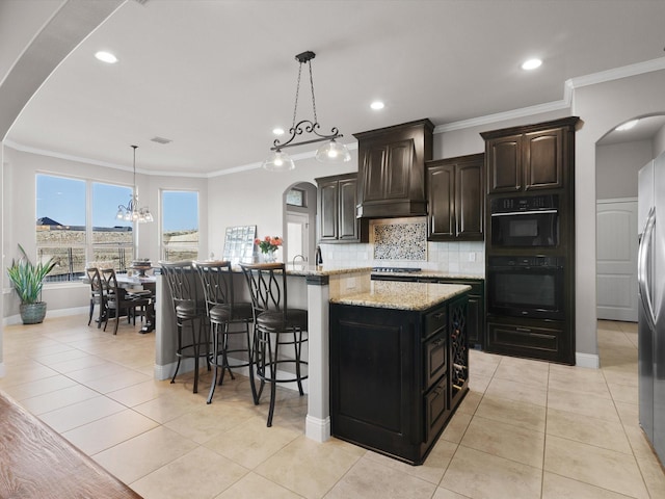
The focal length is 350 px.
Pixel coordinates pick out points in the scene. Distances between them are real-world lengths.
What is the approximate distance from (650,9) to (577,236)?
6.59 feet

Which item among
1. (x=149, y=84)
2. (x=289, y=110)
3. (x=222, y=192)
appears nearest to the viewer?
(x=149, y=84)

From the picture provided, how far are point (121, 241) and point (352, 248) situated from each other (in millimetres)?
5244

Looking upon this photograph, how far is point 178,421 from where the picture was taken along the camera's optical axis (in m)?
2.61

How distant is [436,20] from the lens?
2729 mm

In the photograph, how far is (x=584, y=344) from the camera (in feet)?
12.2

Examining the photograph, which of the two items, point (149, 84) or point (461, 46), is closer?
point (461, 46)

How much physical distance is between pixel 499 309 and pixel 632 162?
418cm

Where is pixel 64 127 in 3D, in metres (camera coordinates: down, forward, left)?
(-1.78, 5.14, 3.91)

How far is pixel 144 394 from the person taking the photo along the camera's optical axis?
3096 mm

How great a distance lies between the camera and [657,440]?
6.79 ft

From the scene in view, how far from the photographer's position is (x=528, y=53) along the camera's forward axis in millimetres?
3197

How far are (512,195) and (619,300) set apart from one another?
148 inches

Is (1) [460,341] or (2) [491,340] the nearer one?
(1) [460,341]

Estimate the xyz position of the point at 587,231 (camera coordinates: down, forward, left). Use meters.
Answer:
(-0.19, 3.70, -2.68)

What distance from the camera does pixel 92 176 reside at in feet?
23.4

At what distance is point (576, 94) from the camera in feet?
12.4

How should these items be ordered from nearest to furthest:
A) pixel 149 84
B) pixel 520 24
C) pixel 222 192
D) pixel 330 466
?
pixel 330 466, pixel 520 24, pixel 149 84, pixel 222 192

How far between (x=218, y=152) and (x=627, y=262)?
7.39 meters

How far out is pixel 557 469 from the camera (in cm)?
204

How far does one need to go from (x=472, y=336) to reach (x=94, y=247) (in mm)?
7312

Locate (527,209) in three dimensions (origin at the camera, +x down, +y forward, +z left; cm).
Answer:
(-45, 392, -218)

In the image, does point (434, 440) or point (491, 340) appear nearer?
point (434, 440)
